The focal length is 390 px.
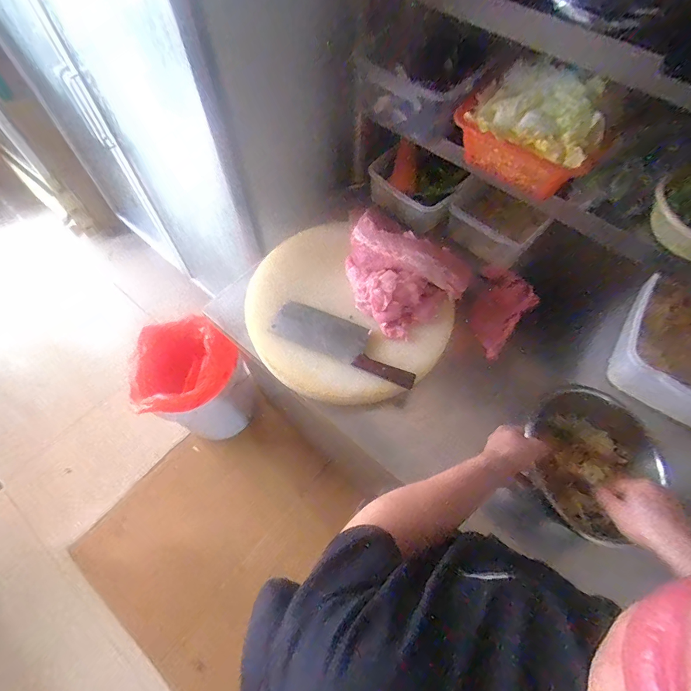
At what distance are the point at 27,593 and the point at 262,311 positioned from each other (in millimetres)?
1308

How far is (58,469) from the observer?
142.3cm

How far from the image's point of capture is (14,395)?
153.7cm

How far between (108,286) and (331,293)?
151.2 cm

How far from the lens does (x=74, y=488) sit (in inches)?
54.77

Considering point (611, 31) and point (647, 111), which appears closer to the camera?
point (611, 31)

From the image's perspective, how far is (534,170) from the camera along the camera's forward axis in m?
0.615

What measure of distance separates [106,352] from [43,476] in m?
0.532

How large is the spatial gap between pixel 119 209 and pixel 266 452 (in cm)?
118.8

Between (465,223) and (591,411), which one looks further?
(465,223)

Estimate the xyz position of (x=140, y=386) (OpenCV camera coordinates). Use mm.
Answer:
(-616, 124, 1174)

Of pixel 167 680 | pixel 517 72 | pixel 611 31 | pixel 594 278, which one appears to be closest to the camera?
pixel 611 31

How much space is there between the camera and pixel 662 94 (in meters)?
0.482

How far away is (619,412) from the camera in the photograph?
0.620m

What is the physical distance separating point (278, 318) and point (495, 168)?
1.551ft

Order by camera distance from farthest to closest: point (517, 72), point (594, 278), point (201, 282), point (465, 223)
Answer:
point (201, 282) → point (465, 223) → point (594, 278) → point (517, 72)

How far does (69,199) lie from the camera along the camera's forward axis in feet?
5.356

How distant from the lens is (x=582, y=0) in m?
0.444

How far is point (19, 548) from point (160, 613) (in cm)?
52.7

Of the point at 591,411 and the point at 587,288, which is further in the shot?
the point at 587,288

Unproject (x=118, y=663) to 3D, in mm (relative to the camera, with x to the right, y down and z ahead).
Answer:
(-731, 1021, 1257)

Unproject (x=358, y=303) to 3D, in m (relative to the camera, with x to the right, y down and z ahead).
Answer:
(0.026, -0.083, 0.775)

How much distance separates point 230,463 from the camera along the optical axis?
146.6 centimetres
